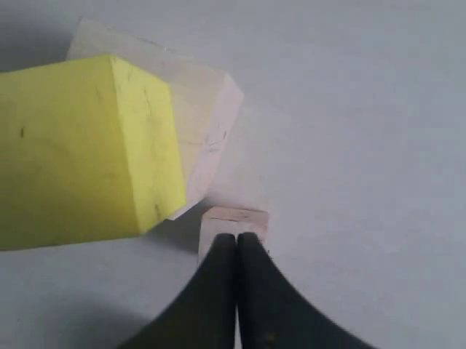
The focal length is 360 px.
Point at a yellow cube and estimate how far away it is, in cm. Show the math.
Location: (91, 172)
Opposite edges: (75, 60), (94, 240)
Size in pixels = √((94 − 75)² + (240 − 60)²) = 181 px
Physical size ≈ 5.9 cm
Depth = focal length × physical size / size in pixels = 360 × 5.9 / 181 = 11.7 cm
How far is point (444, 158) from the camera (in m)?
0.228
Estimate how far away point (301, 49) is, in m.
0.240
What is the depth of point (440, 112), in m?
0.228
